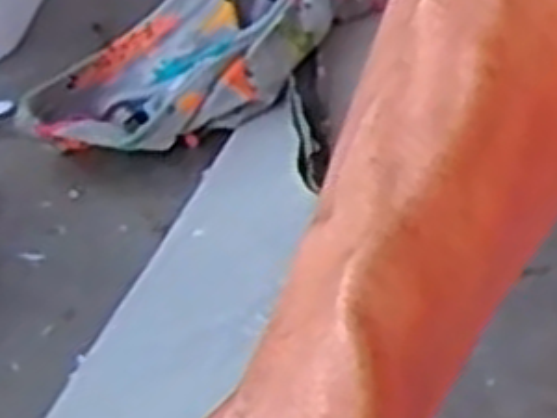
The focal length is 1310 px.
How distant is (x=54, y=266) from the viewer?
24.66 inches

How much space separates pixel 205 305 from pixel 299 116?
0.129 metres

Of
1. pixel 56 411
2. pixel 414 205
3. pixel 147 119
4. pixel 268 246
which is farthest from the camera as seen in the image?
pixel 147 119

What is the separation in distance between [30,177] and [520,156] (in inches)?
16.73

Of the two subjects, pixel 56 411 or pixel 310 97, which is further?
pixel 310 97

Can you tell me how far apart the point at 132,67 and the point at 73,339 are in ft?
0.593

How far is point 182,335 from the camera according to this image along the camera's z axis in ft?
1.866

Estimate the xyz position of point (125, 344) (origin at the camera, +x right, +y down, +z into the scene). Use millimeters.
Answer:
(-64, 57, 570)

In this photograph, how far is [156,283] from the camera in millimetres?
600

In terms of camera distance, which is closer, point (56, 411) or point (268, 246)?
point (56, 411)

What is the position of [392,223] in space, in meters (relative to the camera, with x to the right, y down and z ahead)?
(0.026, 0.003, 0.292)

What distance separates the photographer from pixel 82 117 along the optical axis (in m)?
0.671

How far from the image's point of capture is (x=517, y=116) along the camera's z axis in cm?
30.0

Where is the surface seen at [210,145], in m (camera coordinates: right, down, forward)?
(-0.034, -0.033, 0.683)

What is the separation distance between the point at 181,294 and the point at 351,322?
308 mm

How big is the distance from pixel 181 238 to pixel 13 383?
0.345 feet

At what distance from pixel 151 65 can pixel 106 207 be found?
9.0cm

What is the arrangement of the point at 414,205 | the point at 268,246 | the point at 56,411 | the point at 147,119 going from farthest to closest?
1. the point at 147,119
2. the point at 268,246
3. the point at 56,411
4. the point at 414,205

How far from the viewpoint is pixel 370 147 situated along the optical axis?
0.308 meters

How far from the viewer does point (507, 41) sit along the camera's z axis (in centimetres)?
30.0

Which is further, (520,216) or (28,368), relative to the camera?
(28,368)

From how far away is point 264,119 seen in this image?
26.97 inches

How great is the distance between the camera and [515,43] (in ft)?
0.984
